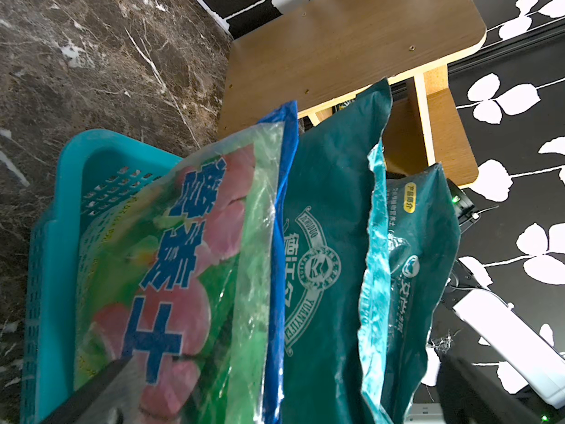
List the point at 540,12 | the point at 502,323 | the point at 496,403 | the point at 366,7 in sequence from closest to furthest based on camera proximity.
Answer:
1. the point at 496,403
2. the point at 502,323
3. the point at 366,7
4. the point at 540,12

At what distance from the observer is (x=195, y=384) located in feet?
0.351

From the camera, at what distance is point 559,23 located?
743 millimetres

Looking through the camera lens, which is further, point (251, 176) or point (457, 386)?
point (251, 176)

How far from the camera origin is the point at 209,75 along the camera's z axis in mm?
531

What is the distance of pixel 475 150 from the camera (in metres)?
0.828

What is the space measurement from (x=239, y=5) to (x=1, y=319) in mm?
608

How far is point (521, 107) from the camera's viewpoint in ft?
2.581

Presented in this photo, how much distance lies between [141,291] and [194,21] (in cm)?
53.1

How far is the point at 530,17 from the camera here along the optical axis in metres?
0.720

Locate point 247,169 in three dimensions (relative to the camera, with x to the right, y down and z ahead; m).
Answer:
(-0.015, -0.017, 0.129)

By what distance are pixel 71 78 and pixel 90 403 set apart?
327 millimetres

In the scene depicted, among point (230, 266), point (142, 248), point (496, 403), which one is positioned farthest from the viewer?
point (142, 248)

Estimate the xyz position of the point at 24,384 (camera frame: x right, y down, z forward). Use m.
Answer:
(-0.178, 0.111, 0.223)

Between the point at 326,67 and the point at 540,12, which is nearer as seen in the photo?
the point at 326,67

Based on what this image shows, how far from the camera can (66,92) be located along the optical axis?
0.298 metres

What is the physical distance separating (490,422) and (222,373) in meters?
0.078

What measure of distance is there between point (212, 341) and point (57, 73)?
311 mm

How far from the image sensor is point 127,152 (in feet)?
0.737

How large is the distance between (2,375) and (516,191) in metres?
0.981

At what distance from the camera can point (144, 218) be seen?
0.481ft

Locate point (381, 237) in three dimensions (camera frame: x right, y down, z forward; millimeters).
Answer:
(52, 12, 161)

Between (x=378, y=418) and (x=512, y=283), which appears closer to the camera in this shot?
(x=378, y=418)
